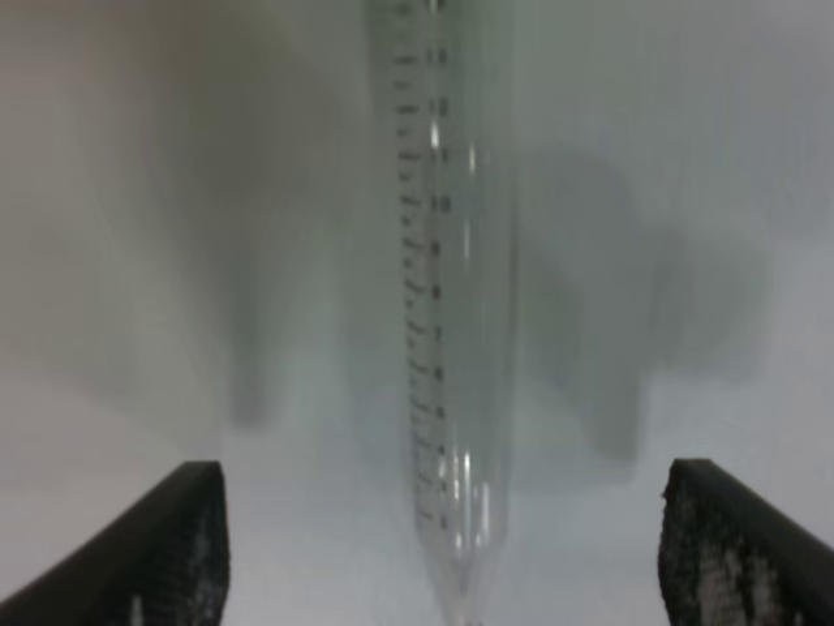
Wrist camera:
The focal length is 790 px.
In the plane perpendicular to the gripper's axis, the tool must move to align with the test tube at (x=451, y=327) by 0.2 in to the right and 0.7 in up.
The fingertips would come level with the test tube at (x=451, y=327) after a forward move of 1.0 in.
